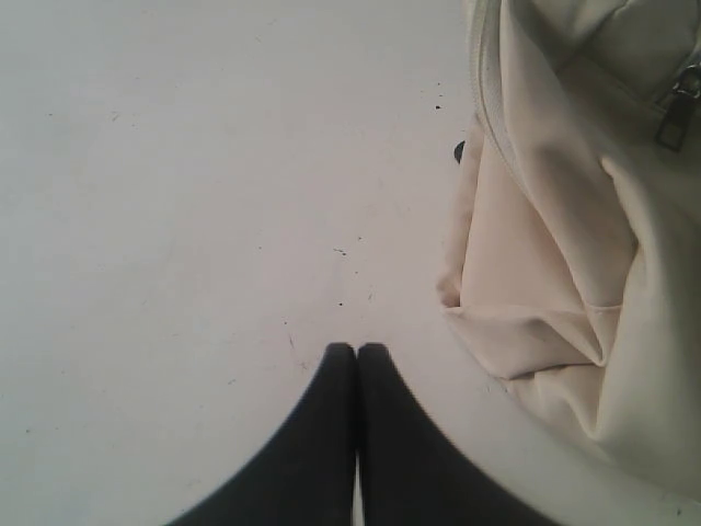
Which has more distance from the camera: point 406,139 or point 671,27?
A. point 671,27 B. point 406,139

B

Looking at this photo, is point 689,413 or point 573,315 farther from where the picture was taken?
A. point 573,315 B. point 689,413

A

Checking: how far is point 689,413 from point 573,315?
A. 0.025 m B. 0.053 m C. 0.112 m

B

